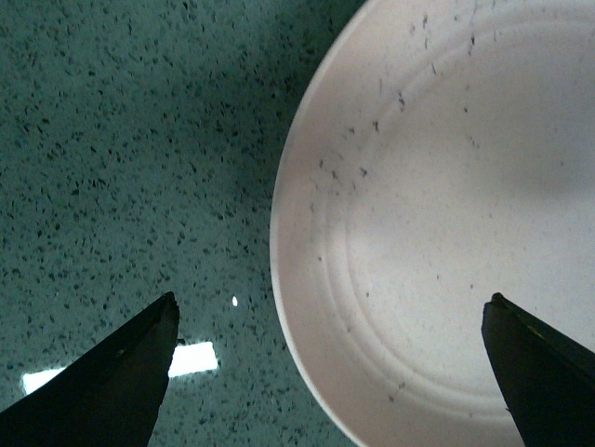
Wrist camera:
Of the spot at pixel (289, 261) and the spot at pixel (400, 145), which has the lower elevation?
the spot at pixel (400, 145)

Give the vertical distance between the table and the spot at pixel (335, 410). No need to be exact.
roughly 3 centimetres

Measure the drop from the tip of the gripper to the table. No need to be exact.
roughly 5 centimetres

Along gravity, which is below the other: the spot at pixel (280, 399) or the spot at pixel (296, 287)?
the spot at pixel (280, 399)

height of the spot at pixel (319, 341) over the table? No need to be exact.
roughly 2 centimetres

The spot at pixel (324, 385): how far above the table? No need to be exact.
roughly 3 centimetres

